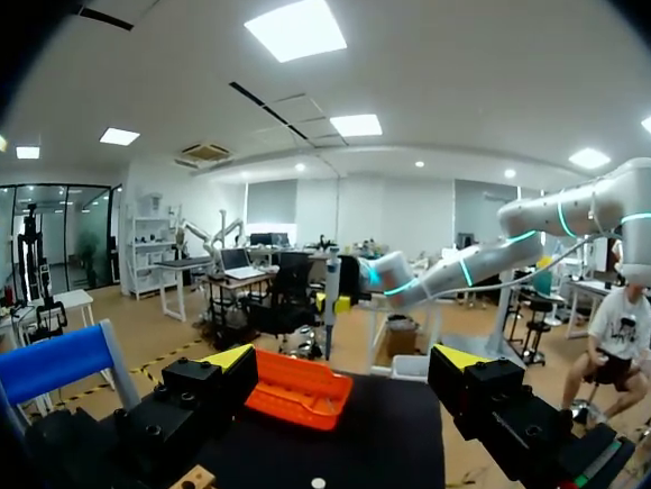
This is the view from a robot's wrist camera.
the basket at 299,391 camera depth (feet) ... 2
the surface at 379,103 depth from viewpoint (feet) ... 7
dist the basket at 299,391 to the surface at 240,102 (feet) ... 9
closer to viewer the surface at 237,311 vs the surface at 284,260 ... surface at 237,311
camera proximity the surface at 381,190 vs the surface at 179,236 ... surface at 179,236
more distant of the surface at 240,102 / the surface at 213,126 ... surface at 213,126
